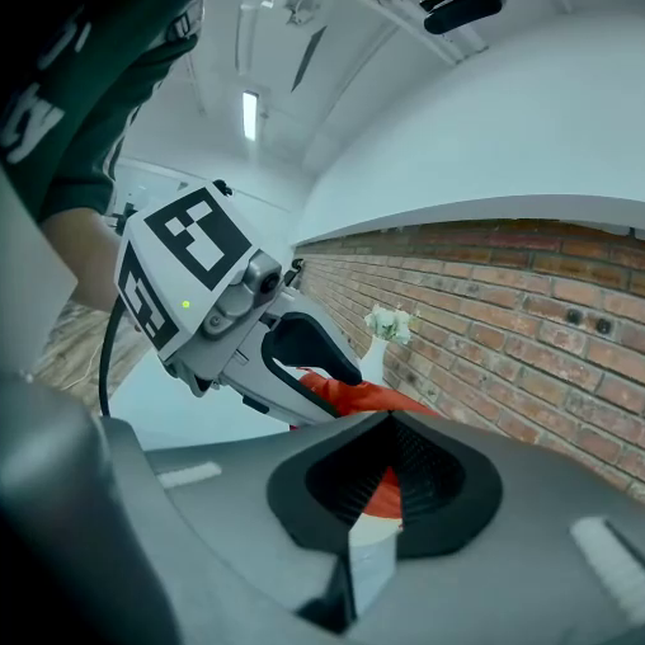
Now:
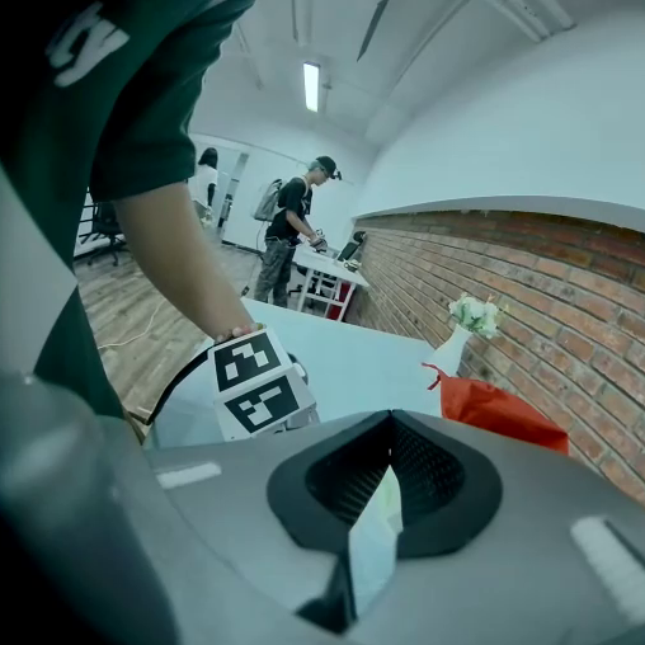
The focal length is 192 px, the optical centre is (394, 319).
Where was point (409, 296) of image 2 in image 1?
[342, 317]
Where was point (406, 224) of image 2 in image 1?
[337, 247]
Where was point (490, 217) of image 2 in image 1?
[404, 233]
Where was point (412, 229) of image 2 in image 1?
[342, 252]
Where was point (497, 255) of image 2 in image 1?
[411, 267]
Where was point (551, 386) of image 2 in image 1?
[471, 380]
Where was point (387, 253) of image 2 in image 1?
[322, 277]
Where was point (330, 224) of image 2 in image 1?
[270, 253]
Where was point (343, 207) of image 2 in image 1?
[282, 236]
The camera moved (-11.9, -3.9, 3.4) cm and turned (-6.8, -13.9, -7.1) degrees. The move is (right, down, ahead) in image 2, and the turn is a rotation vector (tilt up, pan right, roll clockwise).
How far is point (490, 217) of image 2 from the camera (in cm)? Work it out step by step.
In image 1: (404, 233)
Lens distortion: too large to triangulate
Depth by eye ≈ 75.9 cm
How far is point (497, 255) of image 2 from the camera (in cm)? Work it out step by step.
In image 1: (411, 267)
Lens distortion: too large to triangulate
Depth by eye ≈ 70.2 cm
